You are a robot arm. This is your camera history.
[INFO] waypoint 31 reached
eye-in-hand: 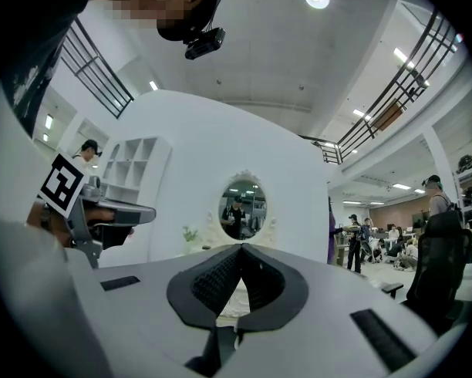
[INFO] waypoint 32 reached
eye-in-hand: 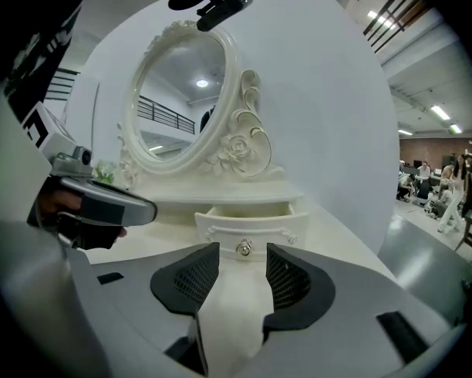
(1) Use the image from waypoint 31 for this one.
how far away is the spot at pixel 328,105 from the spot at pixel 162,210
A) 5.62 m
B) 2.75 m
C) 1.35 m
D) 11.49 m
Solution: A)
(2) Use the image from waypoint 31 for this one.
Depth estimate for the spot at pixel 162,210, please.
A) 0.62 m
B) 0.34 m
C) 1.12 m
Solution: C)
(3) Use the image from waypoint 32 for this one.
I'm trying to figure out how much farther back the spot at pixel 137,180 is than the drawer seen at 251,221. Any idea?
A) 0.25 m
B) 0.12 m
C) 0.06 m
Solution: A)
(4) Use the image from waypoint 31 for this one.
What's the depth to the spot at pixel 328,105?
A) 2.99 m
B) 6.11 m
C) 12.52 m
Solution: A)
